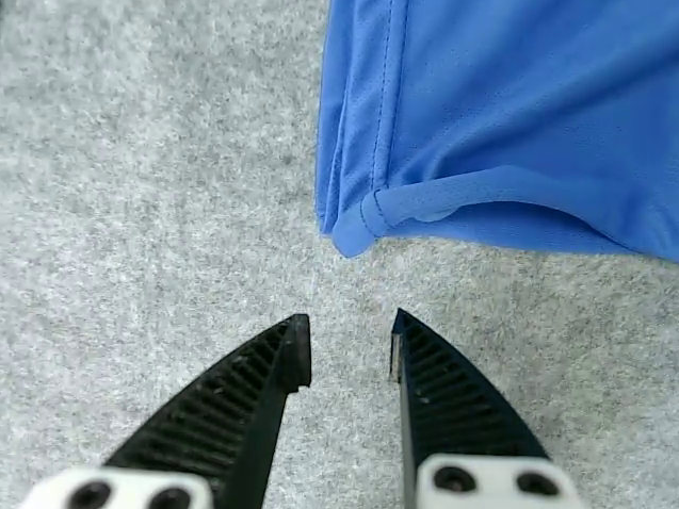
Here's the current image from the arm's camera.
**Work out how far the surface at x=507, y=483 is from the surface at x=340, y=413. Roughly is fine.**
From the surface at x=507, y=483 to the surface at x=340, y=413 it is 7 inches.

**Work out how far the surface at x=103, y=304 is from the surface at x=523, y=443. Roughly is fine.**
From the surface at x=103, y=304 to the surface at x=523, y=443 it is 7 inches.

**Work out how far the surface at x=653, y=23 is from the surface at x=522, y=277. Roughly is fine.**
From the surface at x=653, y=23 to the surface at x=522, y=277 it is 4 inches.

